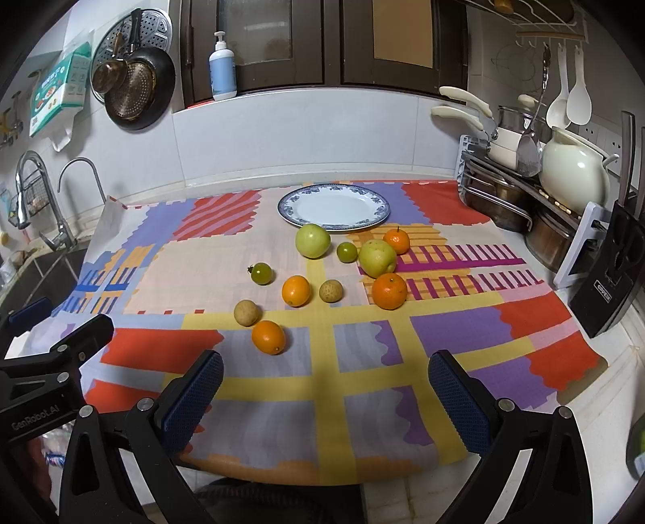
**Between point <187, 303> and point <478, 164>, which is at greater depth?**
Point <478, 164>

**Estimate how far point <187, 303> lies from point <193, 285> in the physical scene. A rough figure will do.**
Roughly 35 millimeters

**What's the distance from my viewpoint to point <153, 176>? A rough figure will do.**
Roughly 511 millimeters

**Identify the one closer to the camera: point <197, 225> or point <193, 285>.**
Point <193, 285>

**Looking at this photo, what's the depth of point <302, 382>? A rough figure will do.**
Roughly 214 millimeters

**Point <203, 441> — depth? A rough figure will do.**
Roughly 161 millimeters

